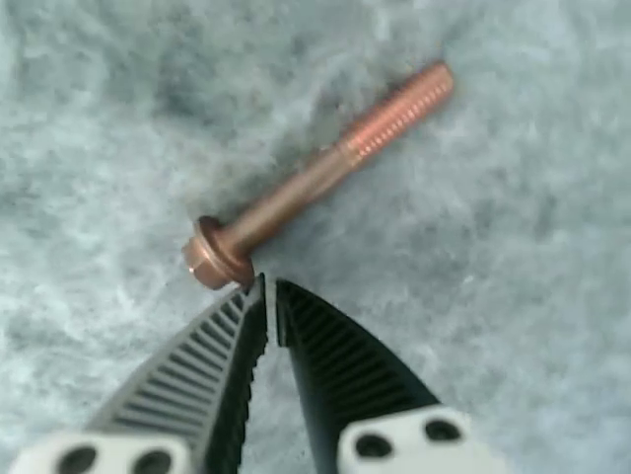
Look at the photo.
please estimate depth for pixel (573, 204)
I need it in mm. 113mm
Pixel (116, 199) is how far from the camera (mm)? 112mm
What's the camera's distance to pixel (354, 274) (mm)? 121mm
How far off is pixel (230, 153) from whoever took this picture (mm)? 107mm
I want to know how far pixel (99, 74) is from the camera. I need it in mm. 99mm
How far away from the viewer does pixel (176, 216) sit (mm)? 114mm
Would pixel (423, 65) be more than 40mm from the camera in this shot? True or false? True
